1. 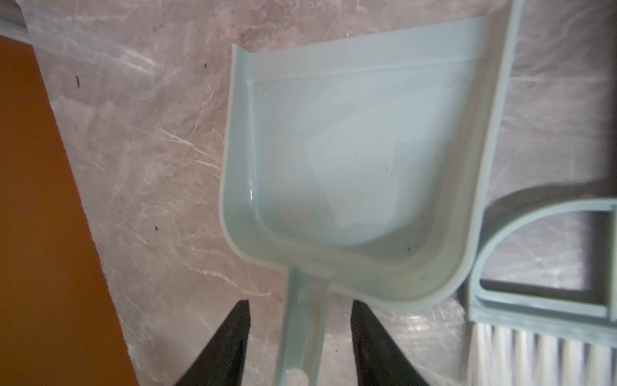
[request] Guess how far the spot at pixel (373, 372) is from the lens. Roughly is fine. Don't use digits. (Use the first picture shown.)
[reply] seven centimetres
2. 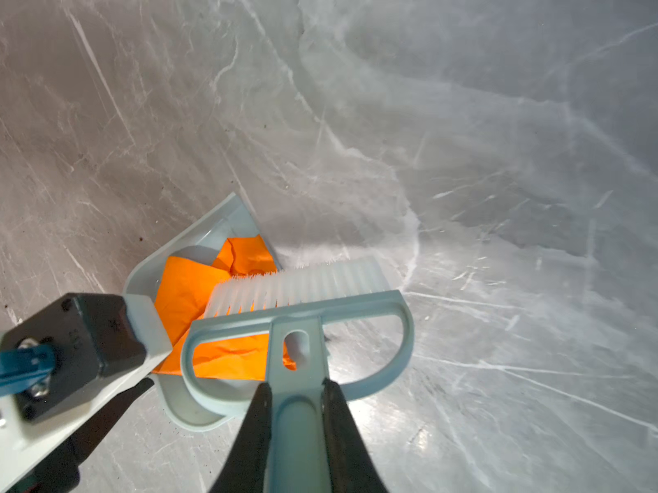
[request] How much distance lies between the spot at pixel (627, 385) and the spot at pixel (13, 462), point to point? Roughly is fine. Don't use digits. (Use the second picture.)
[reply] thirty-one centimetres
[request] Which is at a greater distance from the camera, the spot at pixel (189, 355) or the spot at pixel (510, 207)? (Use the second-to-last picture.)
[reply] the spot at pixel (189, 355)
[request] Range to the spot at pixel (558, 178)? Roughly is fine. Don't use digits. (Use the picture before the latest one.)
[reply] eight centimetres
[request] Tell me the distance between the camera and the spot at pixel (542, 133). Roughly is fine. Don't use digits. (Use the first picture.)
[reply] eight centimetres
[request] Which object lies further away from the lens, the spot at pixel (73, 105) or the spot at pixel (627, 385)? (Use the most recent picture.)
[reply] the spot at pixel (73, 105)
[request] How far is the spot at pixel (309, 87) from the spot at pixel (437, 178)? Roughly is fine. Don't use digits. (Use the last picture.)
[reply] eleven centimetres
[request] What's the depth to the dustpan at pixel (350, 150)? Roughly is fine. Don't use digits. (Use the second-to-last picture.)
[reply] eleven centimetres
